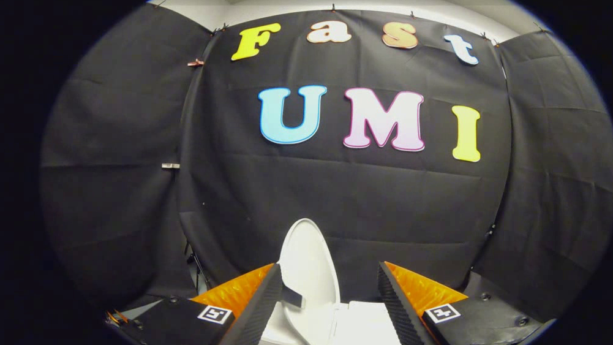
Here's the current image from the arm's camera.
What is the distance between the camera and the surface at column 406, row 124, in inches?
31.3

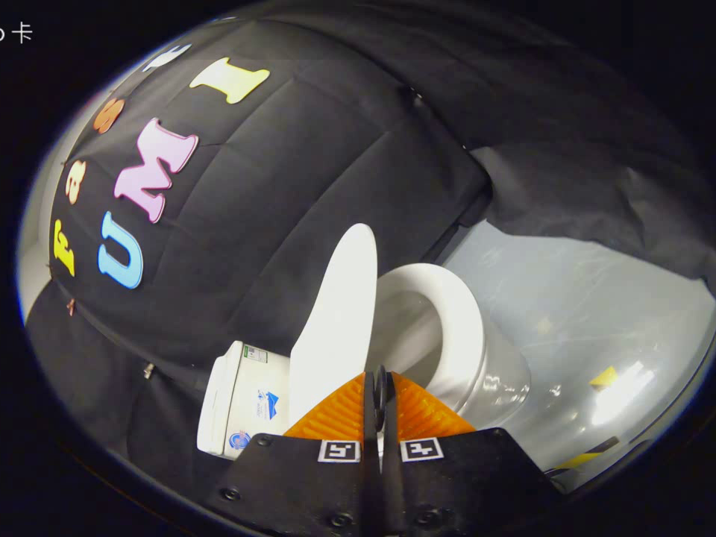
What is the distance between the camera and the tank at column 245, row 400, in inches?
16.1

